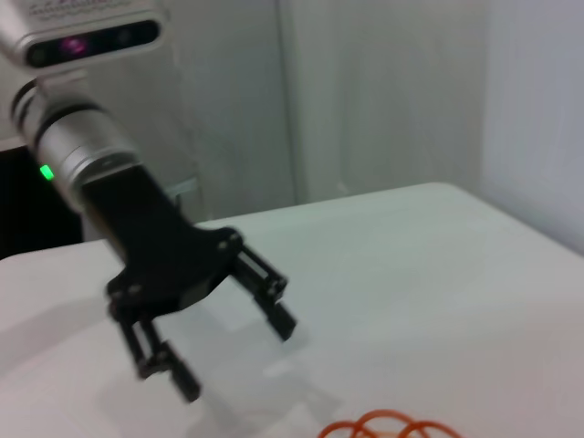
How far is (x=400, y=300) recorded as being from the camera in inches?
18.68

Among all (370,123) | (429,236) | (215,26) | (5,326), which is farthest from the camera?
(215,26)

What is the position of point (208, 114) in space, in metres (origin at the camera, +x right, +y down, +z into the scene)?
(-0.220, -0.260, 1.357)

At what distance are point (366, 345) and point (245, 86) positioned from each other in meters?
1.040

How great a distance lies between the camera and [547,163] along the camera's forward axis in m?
0.591

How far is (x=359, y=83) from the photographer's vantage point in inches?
38.65

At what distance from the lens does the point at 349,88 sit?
1.026 meters

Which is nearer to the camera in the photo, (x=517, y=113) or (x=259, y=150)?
(x=517, y=113)

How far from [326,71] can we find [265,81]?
28.9 cm

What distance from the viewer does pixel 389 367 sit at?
399 mm

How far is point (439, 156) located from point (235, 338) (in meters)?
0.475

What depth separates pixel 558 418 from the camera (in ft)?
1.138

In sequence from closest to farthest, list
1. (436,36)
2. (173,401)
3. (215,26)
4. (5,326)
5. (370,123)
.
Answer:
(173,401) < (5,326) < (436,36) < (370,123) < (215,26)

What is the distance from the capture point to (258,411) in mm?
366

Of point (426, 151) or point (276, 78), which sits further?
point (276, 78)

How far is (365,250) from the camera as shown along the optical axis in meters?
0.561

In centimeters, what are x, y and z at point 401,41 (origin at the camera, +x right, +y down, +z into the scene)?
(15.1, -26.3, 81.5)

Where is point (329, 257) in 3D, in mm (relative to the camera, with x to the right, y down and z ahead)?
(31, 37, 551)

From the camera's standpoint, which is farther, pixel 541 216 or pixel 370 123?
pixel 370 123

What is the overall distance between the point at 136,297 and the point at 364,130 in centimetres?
79.1

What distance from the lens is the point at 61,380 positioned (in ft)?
1.328

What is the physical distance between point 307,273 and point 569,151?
29.0cm

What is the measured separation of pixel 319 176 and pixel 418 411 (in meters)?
0.988
